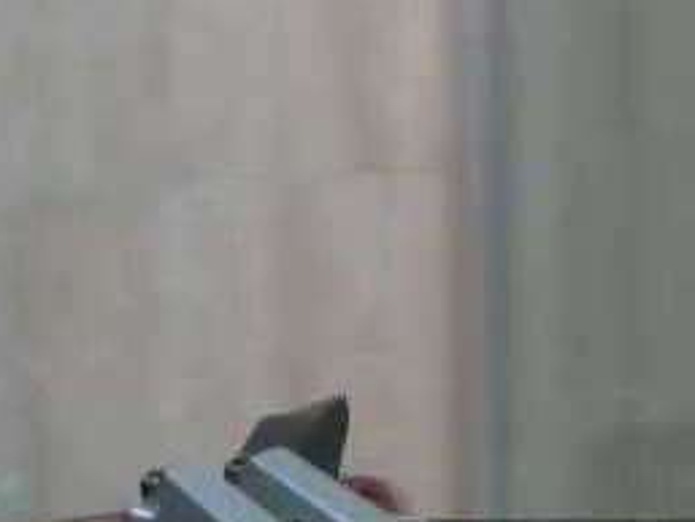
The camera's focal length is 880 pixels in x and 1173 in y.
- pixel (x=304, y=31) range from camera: 0.729 m
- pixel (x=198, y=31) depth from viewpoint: 0.719 m
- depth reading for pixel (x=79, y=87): 0.710 m
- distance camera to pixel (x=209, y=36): 0.720 m
